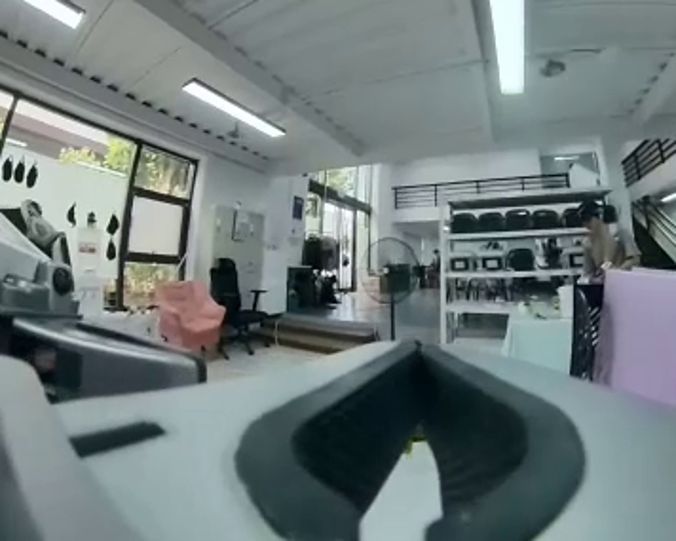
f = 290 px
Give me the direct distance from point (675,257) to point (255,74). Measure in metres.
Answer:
My estimate is 7.241m.
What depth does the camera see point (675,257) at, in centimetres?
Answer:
I'd estimate 304.0cm.
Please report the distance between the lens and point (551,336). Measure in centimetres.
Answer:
Looks like 175.6cm.
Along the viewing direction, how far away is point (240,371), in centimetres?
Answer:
About 309.3cm.
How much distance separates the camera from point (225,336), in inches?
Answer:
I'd estimate 153.6in.
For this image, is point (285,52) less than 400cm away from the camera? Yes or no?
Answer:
Yes.
